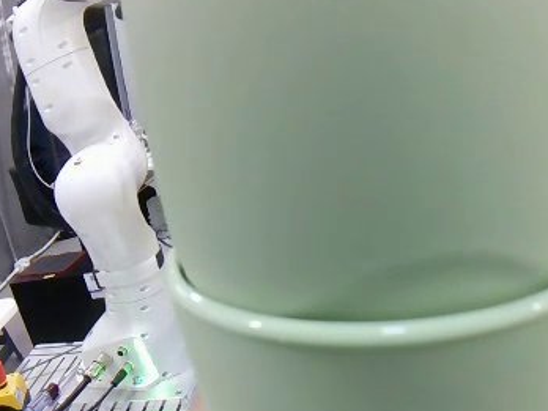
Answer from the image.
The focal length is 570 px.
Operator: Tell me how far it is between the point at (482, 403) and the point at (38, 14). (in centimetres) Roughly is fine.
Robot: Around 83 centimetres
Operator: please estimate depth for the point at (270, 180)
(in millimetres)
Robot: Around 63 millimetres
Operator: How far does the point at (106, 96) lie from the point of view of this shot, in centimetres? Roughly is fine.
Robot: Around 84 centimetres
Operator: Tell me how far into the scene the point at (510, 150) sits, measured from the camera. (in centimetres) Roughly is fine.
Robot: Around 6 centimetres
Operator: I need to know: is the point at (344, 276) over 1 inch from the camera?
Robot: Yes
